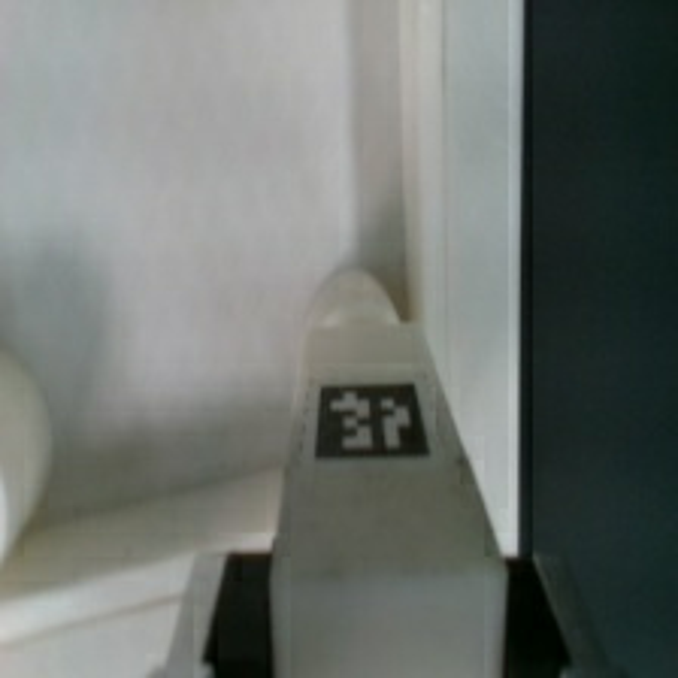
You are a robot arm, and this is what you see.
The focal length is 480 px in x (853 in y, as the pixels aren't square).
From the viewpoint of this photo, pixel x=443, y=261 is 5 inches away.
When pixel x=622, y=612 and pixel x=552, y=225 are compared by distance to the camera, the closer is pixel x=552, y=225.
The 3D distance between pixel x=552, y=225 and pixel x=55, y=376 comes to 6 inches.
